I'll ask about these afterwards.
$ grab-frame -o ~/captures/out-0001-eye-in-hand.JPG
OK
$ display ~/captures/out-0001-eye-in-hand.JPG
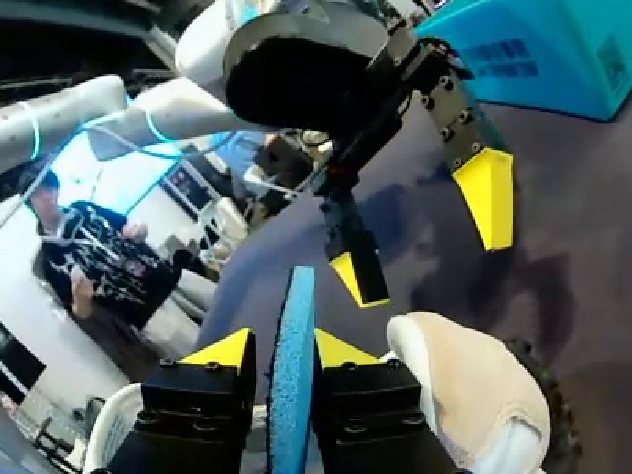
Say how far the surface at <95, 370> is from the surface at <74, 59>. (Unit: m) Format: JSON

{"result_m": 5.13}

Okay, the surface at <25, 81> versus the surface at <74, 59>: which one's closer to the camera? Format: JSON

{"result": "surface at <25, 81>"}

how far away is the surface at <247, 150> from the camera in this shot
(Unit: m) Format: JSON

{"result_m": 2.81}

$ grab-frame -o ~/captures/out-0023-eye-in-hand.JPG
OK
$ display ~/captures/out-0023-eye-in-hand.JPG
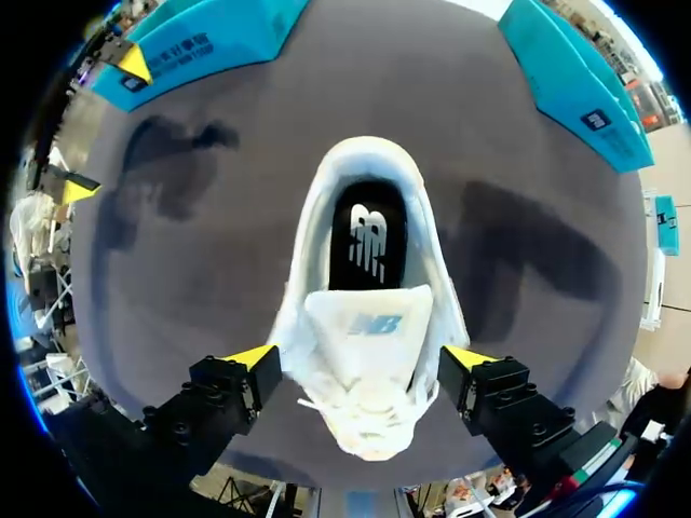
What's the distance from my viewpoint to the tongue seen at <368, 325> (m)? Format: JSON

{"result_m": 0.12}

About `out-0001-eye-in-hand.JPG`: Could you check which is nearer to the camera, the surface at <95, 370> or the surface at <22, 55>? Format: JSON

{"result": "surface at <95, 370>"}

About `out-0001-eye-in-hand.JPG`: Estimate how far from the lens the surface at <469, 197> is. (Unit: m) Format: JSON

{"result_m": 0.12}

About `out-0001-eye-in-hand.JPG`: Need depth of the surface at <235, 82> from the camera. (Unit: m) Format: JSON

{"result_m": 0.15}

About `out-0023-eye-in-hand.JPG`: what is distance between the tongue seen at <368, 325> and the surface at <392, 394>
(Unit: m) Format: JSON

{"result_m": 0.05}

